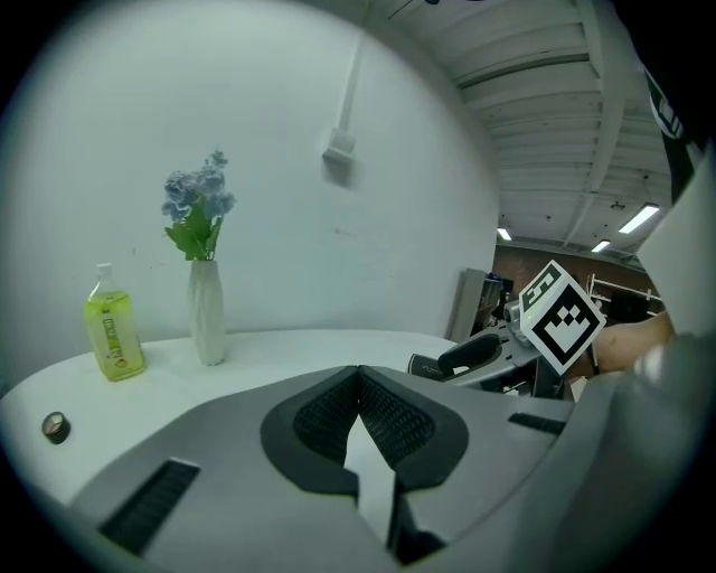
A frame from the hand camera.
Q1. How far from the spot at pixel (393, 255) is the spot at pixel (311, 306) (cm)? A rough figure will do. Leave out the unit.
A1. 39

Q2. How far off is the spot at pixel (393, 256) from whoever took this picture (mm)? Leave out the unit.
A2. 690

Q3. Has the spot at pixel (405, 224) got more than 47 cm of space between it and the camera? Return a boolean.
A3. True

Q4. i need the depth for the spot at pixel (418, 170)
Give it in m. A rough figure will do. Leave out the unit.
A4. 0.68

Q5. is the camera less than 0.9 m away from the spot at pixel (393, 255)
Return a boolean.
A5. True

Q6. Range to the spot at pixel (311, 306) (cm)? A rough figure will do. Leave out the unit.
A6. 53

